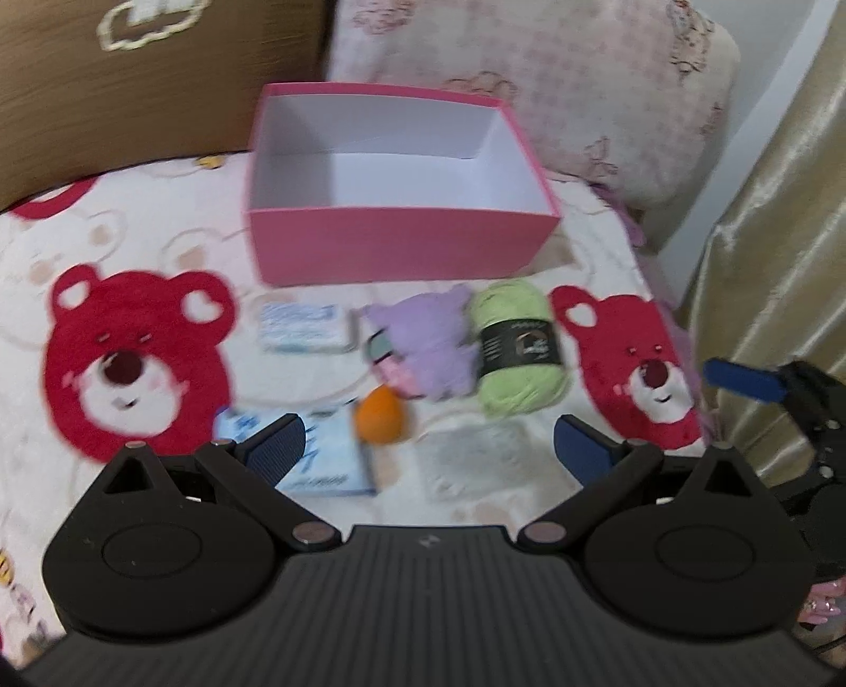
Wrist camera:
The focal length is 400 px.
Question: is a 1.8 centimeters opening between the fingers too small for the orange egg-shaped sponge? (yes/no)
Answer: yes

Question: With the blue-white packet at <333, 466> as the fixed target, is the purple plush moved down or up in the image?
Answer: down

Question: Please state how far the blue-white packet at <333, 466> has to travel left/right, up/down and forward/back, in directions relative to the camera, to get to the orange egg-shaped sponge at <380, 416>.
Answer: right by 4.2 centimeters; up by 4.5 centimeters; forward by 0.9 centimeters

